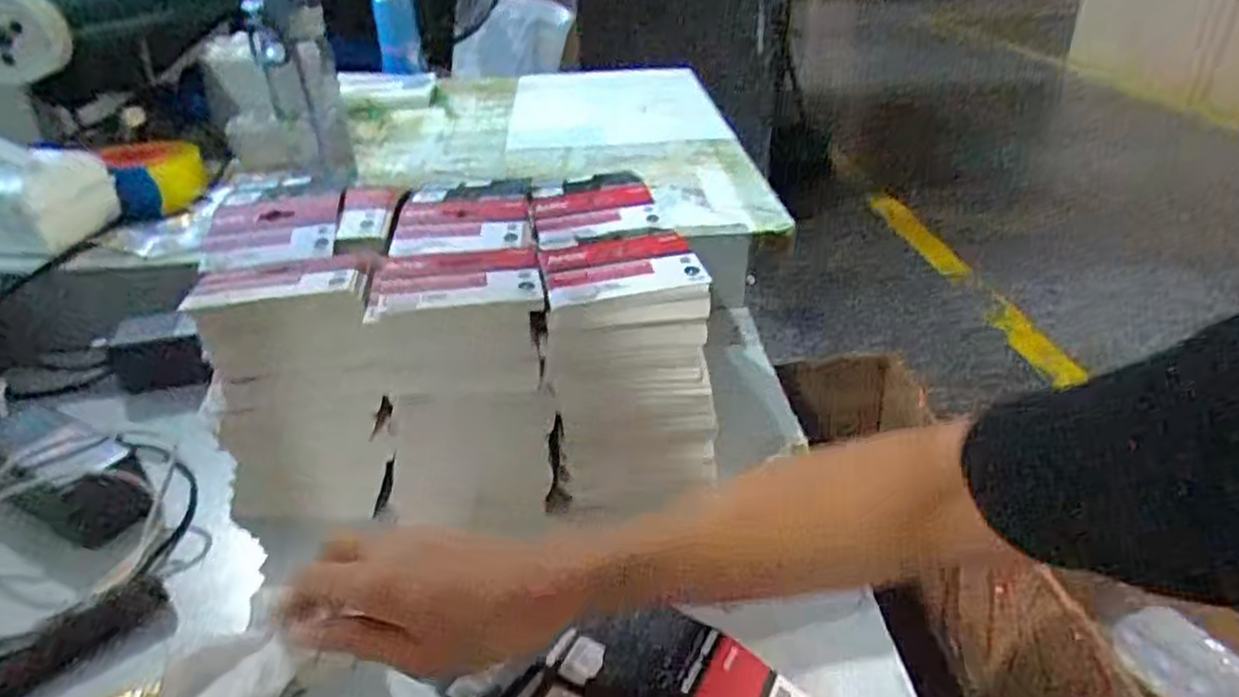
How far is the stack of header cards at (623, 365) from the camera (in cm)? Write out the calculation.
Edges: (619, 172), (636, 512)
Actual size ≈ 26.6 cm
Size in pixels = √((636 − 619)² + (512 − 172)²) = 340 px
Focal length ≈ 750 px
Distance = focal length × actual size / size in pixels = 750 × 26.6 / 340 = 58.7 cm
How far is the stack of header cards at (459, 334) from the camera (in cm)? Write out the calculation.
Edges: (446, 191), (472, 528)
Actual size ≈ 26.0 cm
Size in pixels = √((472 − 446)² + (528 − 191)²) = 338 px
Distance = focal length × actual size / size in pixels = 750 × 26.0 / 338 = 57.7 cm
